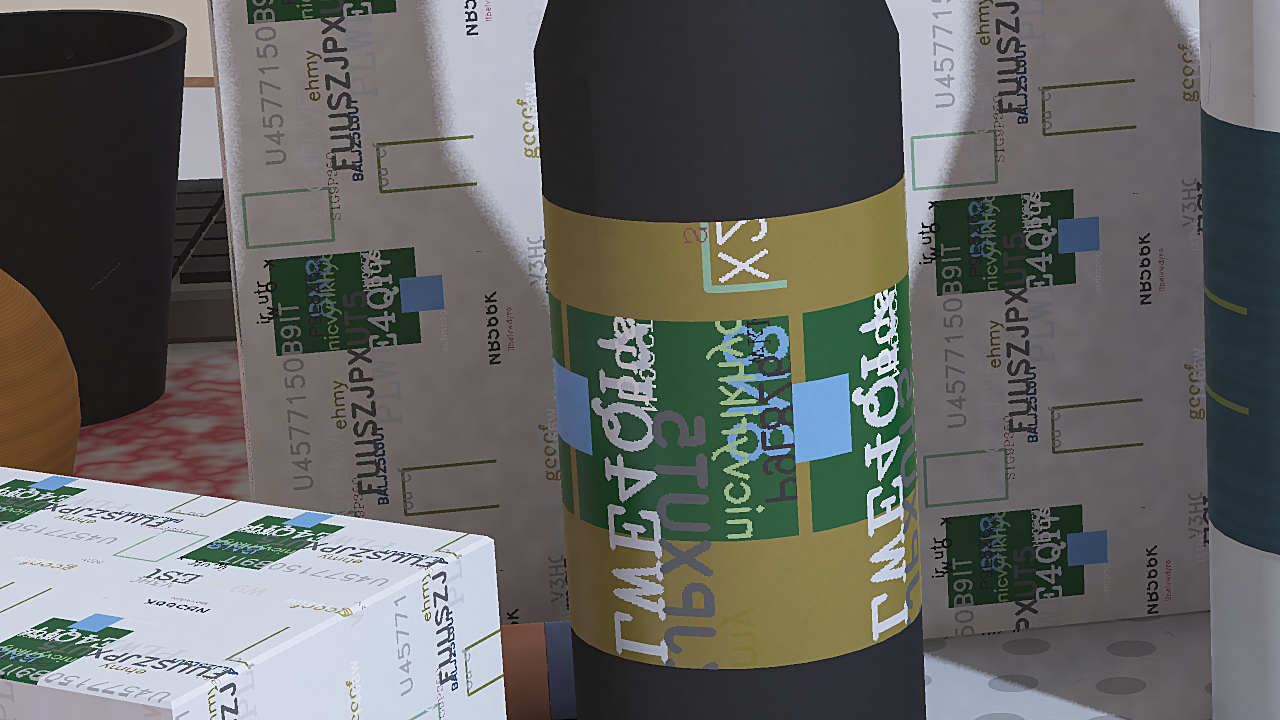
[request] Determine whether pixel (1061, 560) or pixel (818, 525) is closer to the camera.
[reply] Going with pixel (818, 525).
[request] If I'm looking through this camera, how far away is pixel (689, 653)?
[reply] About 63.6 cm.
[request] How far off is pixel (174, 567) from whoever took this picture?
[reply] Roughly 61.7 cm.
